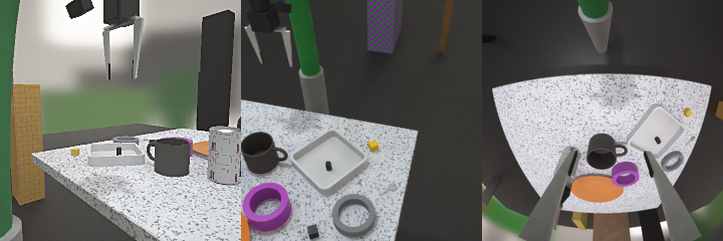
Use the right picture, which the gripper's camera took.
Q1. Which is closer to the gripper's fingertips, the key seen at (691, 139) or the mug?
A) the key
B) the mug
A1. B) the mug

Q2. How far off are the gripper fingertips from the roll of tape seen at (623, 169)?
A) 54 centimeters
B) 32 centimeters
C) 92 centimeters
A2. B) 32 centimeters

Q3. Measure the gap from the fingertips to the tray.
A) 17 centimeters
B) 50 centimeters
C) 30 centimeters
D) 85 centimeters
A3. C) 30 centimeters

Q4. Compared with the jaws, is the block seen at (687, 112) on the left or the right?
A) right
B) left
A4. A) right

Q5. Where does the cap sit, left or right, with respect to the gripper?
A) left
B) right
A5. B) right

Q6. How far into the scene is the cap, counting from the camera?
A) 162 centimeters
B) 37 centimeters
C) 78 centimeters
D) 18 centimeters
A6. B) 37 centimeters

